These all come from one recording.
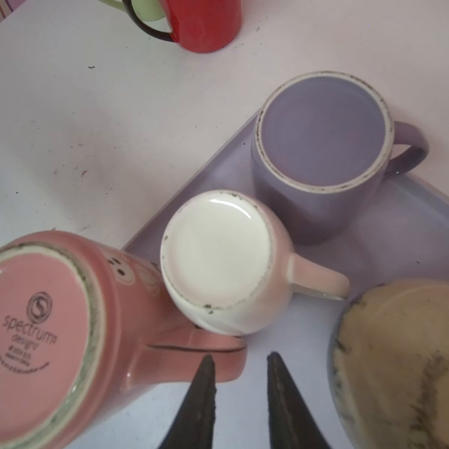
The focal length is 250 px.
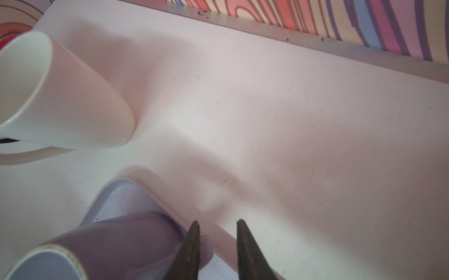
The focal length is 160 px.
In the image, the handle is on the left.
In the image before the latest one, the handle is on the right.
